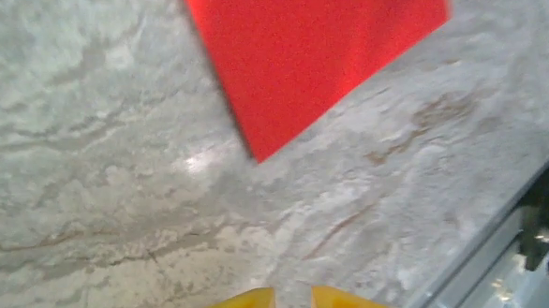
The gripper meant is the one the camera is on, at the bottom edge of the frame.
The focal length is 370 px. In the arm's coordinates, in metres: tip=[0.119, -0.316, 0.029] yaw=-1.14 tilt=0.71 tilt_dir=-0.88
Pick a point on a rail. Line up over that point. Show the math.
Rail: at (505, 252)
Spot straight below the gripper: (251, 276)
Error right in the picture: about 0.202 m
Error up in the picture: about -0.063 m (measured parallel to the ground, though from here the point appears above the landing spot)
Picture right, in the arm's axes = (cos(yaw), sin(yaw)) = (cos(-1.14), sin(-1.14)) = (0.418, -0.909)
Picture up, in the arm's axes = (-sin(yaw), cos(yaw)) = (0.909, 0.418)
Move = error right * picture right + error up * picture up = 0.202 * (0.418, -0.909) + (-0.063) * (0.909, 0.418) = (0.027, -0.210) m
New position = tip + move = (0.119, -0.316) + (0.027, -0.210) = (0.146, -0.526) m
Length of the move = sqrt(0.027^2 + (-0.210)^2) = 0.212 m
Lined up before the move (within 0.02 m)? 0.212 >= 0.02, so no
